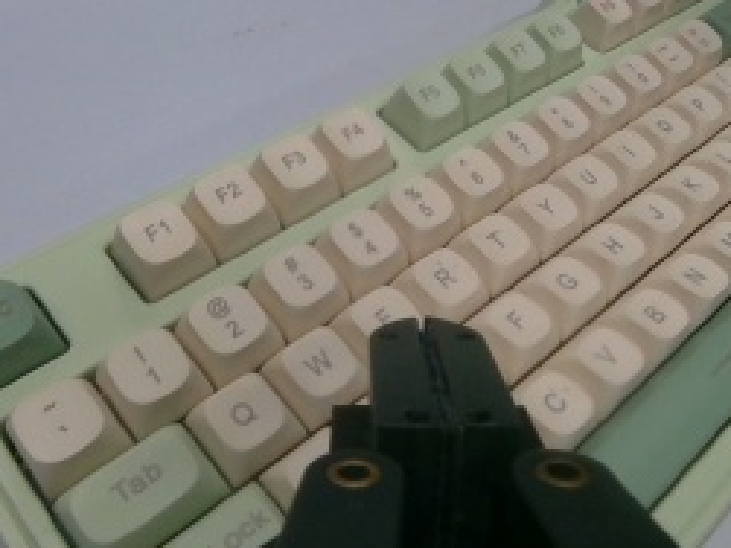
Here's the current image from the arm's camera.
Q: What's the camera's distance to the key at (152, 491)?
A: ~4.5 inches
Q: How wide does the key at (152, 491) measure?
A: ~0.7 inches
Q: Which has more distance from the camera: the keyboard at (653, 188) or the green space bar at (653, 435)?
A: the keyboard
